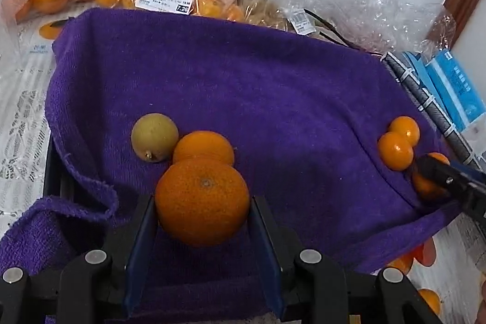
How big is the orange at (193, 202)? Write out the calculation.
Actual size ≈ 3.8 cm
Endpoints: (155, 202), (249, 202)
Size in the image = 249 − 155 = 94 px
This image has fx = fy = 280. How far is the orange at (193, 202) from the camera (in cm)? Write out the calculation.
Depth = focal length × actual size / size in the image = 280 × 3.8 / 94 = 11.3 cm
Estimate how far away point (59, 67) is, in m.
0.15
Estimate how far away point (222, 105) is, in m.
0.21
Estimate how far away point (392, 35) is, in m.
0.35
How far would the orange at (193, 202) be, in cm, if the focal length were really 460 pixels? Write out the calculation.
Depth = focal length × actual size / size in the image = 460 × 3.8 / 94 = 18.6 cm
